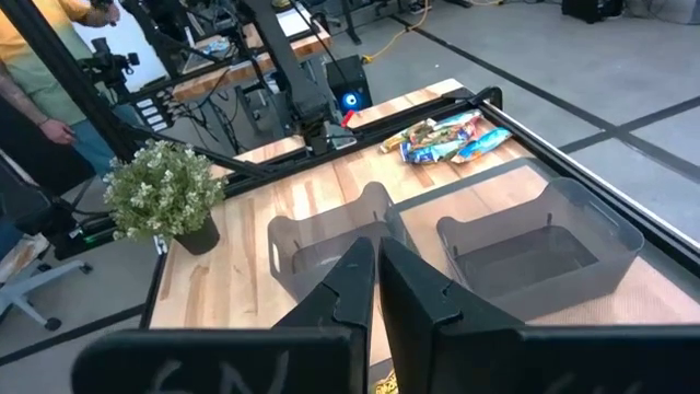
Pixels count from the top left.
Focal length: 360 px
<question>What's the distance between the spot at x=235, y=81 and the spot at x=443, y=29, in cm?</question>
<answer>301.9cm.</answer>
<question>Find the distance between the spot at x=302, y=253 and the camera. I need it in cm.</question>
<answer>60.7cm.</answer>
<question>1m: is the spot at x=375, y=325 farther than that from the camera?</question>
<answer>No.</answer>
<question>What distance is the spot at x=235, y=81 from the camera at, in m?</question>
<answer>1.630m.</answer>
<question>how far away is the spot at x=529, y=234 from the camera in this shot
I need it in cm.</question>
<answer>51.3cm.</answer>
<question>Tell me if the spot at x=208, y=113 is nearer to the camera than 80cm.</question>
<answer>No.</answer>
